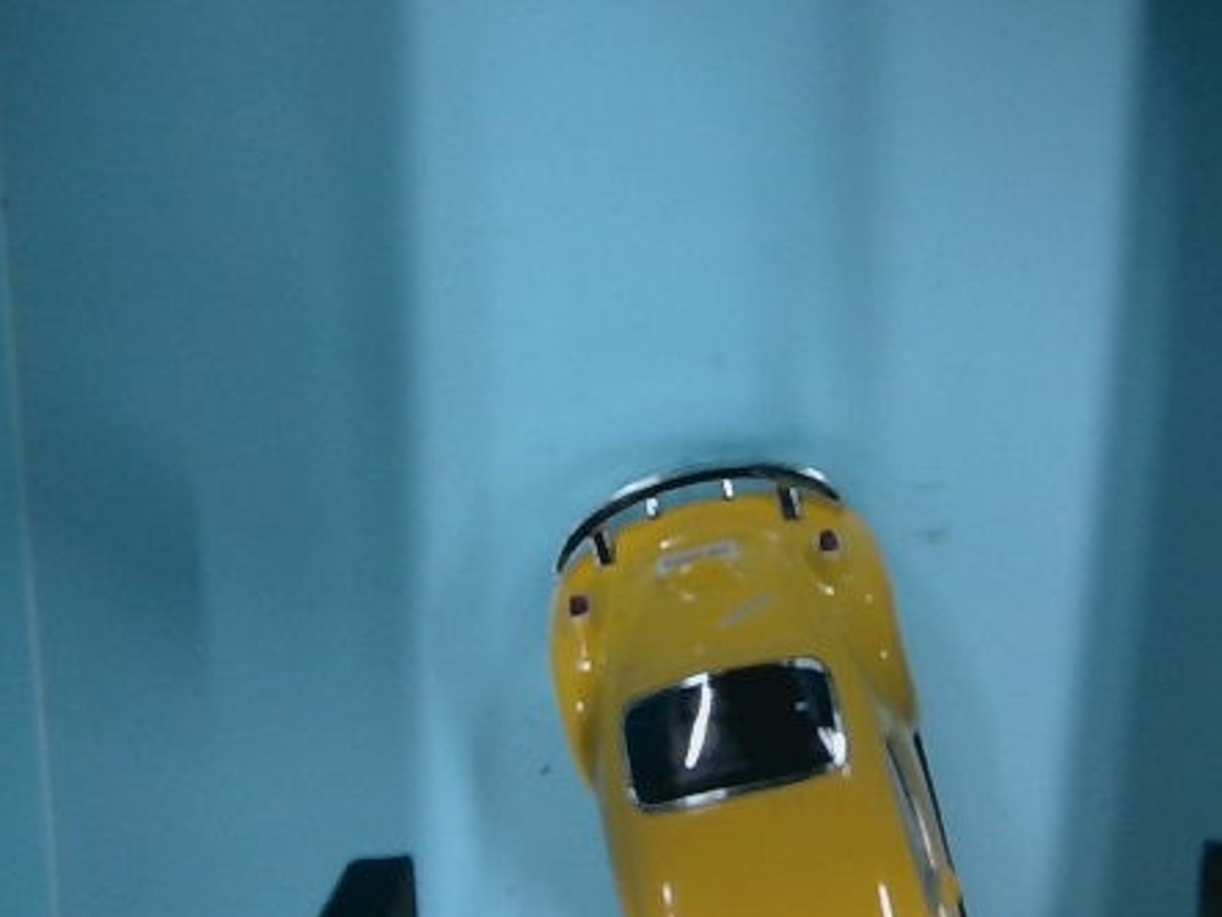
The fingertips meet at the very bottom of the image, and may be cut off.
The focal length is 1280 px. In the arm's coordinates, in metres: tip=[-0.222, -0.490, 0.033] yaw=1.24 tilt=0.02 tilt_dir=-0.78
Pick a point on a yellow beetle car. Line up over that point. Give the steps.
Yellow beetle car: pixel (738, 706)
Going straight down, the gripper lands at: (798, 879)
Offset right in the picture ≈ -0.007 m
Offset up in the picture ≈ 0.024 m
Picture right, in the arm's axes = (cos(yaw), sin(yaw)) = (cos(1.24), sin(1.24)) = (0.325, 0.946)
Picture up, in the arm's axes = (-sin(yaw), cos(yaw)) = (-0.946, 0.325)
Move = offset right × picture right + offset up × picture up = -0.007 × (0.325, 0.946) + 0.024 × (-0.946, 0.325) = (-0.025, 0.001) m
New position = tip + move = (-0.222, -0.490) + (-0.025, 0.001) = (-0.247, -0.489) m
Length of the move = √((-0.025)² + 0.001²) = 0.025 m
Lined up before the move (within 0.02 m)? 0.025 ≥ 0.02, so no
